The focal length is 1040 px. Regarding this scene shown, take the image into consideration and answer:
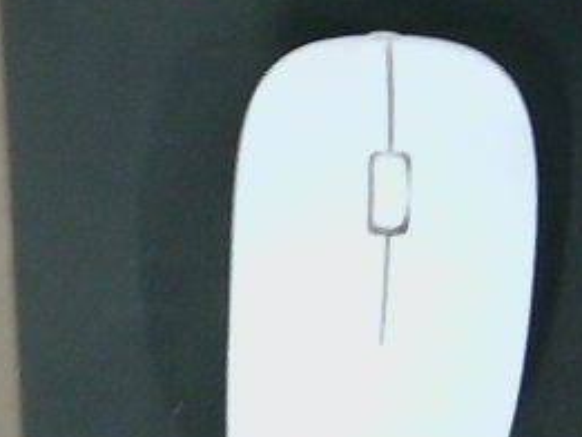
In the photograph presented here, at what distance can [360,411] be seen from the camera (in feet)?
0.701

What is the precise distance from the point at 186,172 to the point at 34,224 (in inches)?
1.34

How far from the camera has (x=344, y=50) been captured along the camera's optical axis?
19.2 centimetres

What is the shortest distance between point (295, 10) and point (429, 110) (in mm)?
33

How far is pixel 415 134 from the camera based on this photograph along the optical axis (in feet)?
0.632

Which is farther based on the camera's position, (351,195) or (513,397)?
(513,397)

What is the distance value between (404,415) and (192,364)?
0.157 ft

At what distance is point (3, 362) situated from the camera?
22.8cm

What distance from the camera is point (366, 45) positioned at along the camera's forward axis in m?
0.193

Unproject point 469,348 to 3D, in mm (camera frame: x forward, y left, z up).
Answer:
(209, -34, -25)

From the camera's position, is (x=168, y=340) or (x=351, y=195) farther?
(x=168, y=340)

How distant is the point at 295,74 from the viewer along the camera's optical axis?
0.628ft

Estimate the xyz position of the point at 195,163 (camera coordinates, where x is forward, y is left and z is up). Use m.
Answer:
(0.212, 0.020, 0.011)

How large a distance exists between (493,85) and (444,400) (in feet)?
0.210

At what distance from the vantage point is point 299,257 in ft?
0.649

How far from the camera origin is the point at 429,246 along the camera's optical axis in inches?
7.81

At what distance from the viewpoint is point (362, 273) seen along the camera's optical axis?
200 mm

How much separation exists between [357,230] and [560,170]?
1.96 inches

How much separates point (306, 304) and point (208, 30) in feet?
0.186

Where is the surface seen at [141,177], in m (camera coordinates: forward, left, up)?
(0.213, 0.031, 0.008)
